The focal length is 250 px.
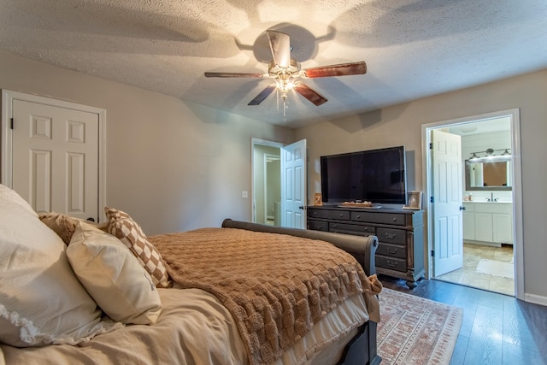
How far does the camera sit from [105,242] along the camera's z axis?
0.87 metres

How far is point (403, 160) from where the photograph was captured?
10.8ft

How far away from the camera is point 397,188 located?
11.0 feet

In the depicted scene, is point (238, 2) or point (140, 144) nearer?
point (238, 2)

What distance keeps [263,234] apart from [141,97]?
86.1 inches

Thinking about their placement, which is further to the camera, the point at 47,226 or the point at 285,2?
the point at 285,2

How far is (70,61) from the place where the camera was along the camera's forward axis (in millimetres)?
2311

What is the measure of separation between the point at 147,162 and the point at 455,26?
318 centimetres

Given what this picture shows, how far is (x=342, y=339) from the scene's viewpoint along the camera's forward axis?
4.66 ft

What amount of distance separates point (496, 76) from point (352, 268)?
276 cm

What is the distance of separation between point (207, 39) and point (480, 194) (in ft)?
20.1

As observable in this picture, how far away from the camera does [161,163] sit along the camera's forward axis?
123 inches

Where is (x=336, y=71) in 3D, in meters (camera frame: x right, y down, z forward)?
(0.47, -0.83, 1.90)

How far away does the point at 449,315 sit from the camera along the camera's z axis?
235cm

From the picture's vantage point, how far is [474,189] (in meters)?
5.43

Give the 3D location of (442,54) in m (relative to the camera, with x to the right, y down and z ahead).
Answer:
(1.49, -1.13, 2.24)

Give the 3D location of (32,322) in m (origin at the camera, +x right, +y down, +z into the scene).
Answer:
(-0.60, 0.35, 0.63)

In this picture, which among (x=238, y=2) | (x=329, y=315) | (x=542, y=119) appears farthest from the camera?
(x=542, y=119)

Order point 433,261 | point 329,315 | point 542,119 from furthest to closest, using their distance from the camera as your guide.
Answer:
point 433,261 > point 542,119 > point 329,315

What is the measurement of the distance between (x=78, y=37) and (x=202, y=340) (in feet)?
7.77

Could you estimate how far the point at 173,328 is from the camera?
787 millimetres

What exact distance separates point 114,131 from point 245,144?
1.83m

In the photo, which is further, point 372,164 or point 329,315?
point 372,164
